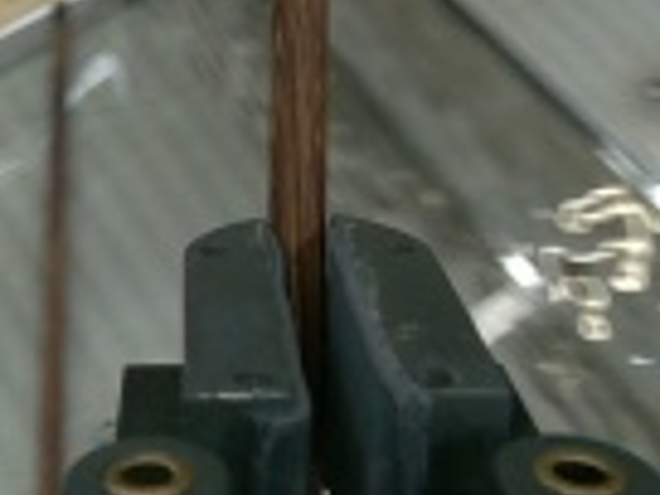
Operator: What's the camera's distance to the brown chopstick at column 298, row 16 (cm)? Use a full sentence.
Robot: In camera coordinates, the brown chopstick at column 298, row 16 has a depth of 8.7 centimeters.
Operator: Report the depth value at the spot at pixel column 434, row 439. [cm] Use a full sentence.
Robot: From where the picture was taken, the spot at pixel column 434, row 439 is about 7.7 centimeters away.
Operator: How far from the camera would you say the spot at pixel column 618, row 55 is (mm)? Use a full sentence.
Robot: The range from the camera to the spot at pixel column 618, row 55 is 314 millimeters.
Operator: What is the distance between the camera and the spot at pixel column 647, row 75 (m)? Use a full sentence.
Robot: Looking through the camera, the spot at pixel column 647, row 75 is about 0.311 meters away.
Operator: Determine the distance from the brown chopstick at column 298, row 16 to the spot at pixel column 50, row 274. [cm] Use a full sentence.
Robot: The 3D distance between the brown chopstick at column 298, row 16 and the spot at pixel column 50, row 274 comes to 19.5 centimeters.
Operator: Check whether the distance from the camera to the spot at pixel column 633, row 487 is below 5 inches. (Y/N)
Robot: Y
